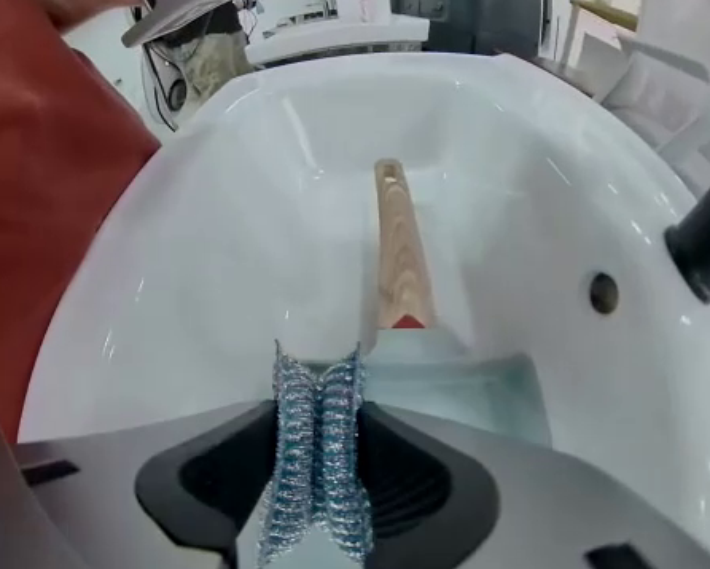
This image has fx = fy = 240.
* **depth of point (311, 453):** 3.0 inches.
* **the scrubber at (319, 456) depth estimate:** 3.0 inches.
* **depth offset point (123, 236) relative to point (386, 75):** -4.0 inches.
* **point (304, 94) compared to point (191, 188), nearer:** Point (191, 188).
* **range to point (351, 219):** 9.1 inches.
